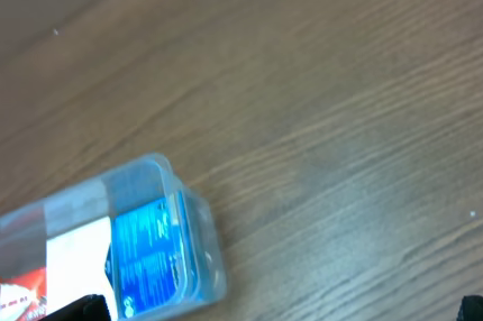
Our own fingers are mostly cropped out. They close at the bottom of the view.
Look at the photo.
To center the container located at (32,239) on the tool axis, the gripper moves 266 millimetres to the left and 146 millimetres down.
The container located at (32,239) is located 396 millimetres from the end effector's fingertips.
